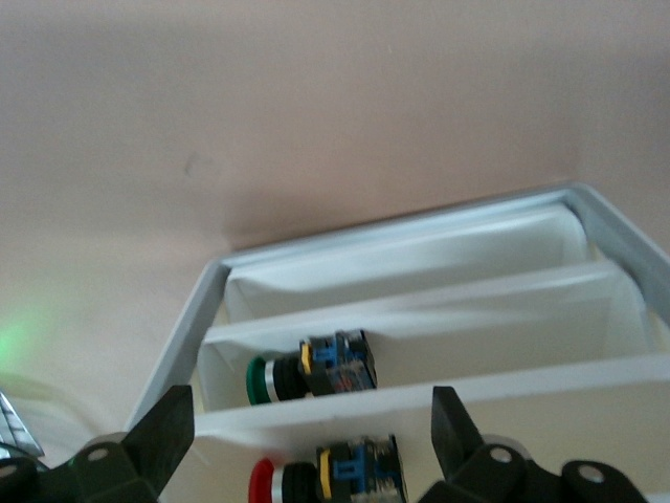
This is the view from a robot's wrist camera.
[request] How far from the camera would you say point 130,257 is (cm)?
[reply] 34.7 centimeters
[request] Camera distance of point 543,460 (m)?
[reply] 0.205 meters
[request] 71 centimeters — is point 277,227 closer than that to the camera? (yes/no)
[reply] yes
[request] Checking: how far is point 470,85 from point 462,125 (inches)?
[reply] 1.0 inches
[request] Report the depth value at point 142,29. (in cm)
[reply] 24.2 centimeters
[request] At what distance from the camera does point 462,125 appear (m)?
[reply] 0.262 meters
